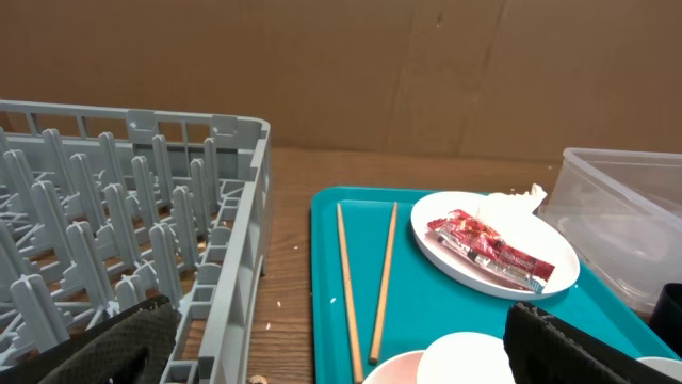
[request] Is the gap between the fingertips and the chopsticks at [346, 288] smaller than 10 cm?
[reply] nope
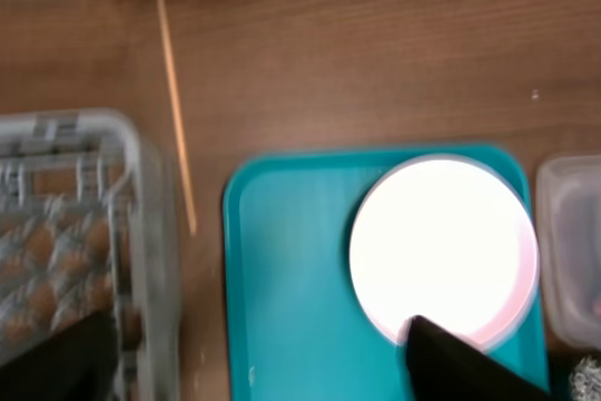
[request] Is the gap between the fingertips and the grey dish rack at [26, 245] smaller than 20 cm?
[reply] nope
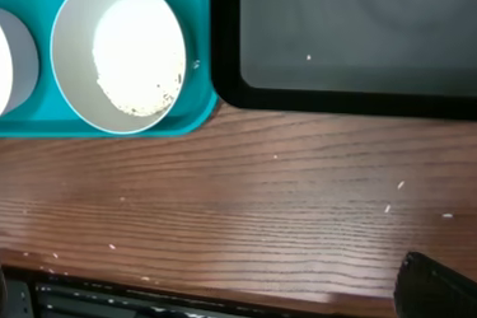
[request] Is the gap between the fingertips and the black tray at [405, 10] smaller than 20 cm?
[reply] nope
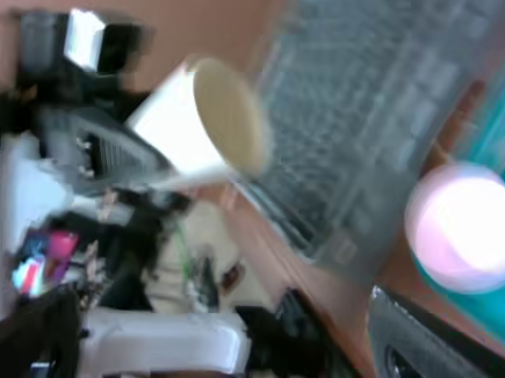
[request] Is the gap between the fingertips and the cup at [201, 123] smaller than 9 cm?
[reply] nope
